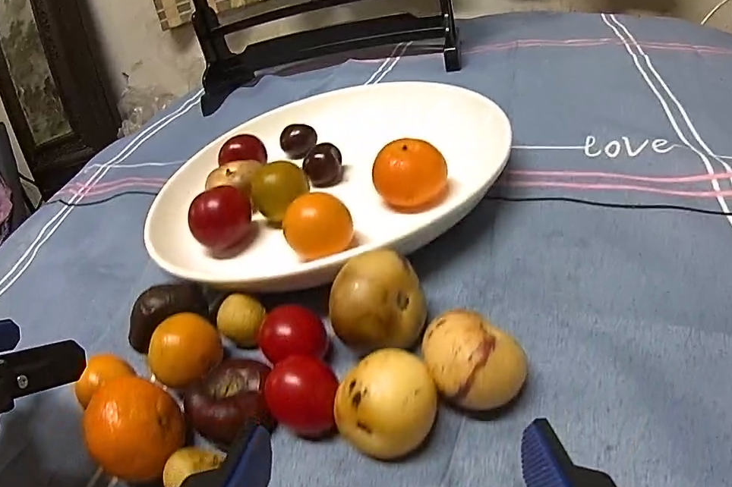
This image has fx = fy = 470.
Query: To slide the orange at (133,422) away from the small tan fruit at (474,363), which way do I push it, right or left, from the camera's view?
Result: left
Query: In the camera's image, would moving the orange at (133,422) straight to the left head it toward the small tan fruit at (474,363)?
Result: no
